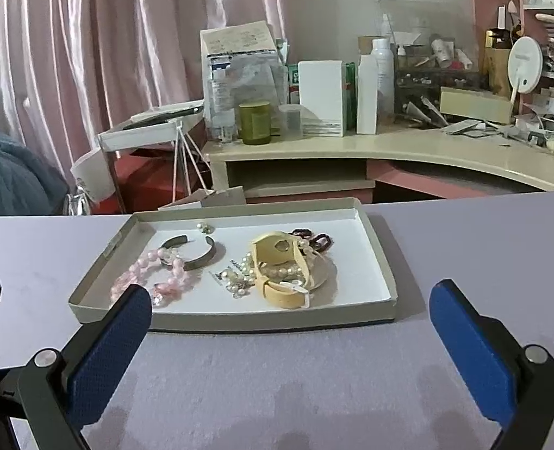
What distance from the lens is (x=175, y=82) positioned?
966 mm

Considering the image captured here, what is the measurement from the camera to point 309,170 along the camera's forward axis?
2.691 ft

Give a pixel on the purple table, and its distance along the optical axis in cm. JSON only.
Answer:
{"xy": [536, 270], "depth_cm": 27.4}

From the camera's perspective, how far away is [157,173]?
0.83m

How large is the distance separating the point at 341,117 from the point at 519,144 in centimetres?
46.8

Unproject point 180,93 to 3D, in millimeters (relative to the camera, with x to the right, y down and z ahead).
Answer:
(-313, -415, 986)

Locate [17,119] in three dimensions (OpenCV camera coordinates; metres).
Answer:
(-1.069, -0.390, 1.016)

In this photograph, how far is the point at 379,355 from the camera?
0.23 m

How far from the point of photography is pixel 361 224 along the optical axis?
39.1cm

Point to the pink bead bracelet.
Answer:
[153, 270]

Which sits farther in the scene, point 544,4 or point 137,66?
point 137,66

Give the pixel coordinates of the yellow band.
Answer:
(278, 268)

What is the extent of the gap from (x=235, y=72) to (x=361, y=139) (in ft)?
1.14

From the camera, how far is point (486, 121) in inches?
30.49

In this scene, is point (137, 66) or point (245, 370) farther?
point (137, 66)

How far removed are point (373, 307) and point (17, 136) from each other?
1458 mm

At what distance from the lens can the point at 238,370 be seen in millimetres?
237

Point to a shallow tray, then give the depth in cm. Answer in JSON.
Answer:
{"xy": [387, 270], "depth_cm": 28.8}

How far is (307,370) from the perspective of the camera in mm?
232

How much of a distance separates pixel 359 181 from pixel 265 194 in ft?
0.74

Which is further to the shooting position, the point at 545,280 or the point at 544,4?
the point at 544,4
